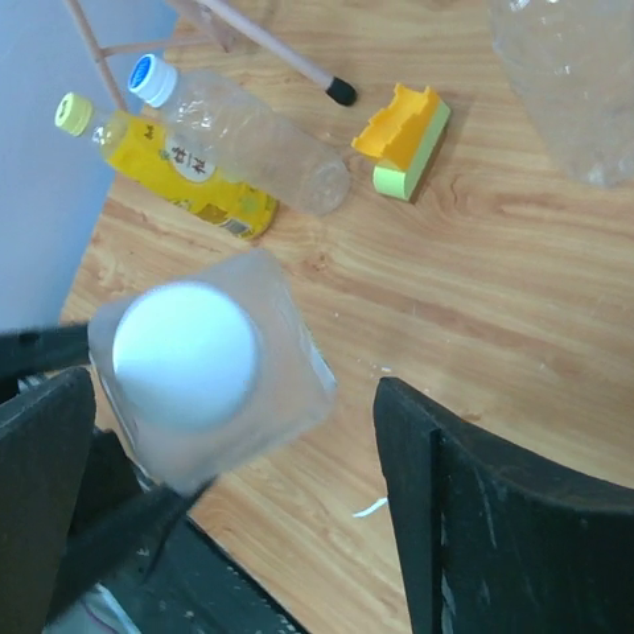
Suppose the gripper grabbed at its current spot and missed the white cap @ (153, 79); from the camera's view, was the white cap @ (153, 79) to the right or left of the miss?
left
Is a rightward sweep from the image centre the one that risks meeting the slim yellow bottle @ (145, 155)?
no
